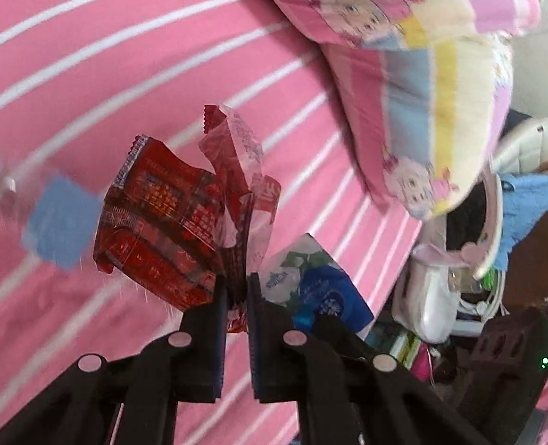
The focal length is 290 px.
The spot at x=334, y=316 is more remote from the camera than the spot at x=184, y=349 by 9.7 cm.
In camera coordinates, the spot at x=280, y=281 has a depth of 17.9 cm.
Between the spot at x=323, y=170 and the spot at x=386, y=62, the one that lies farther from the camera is the spot at x=323, y=170.
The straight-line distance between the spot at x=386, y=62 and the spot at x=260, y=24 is 18.6 cm.
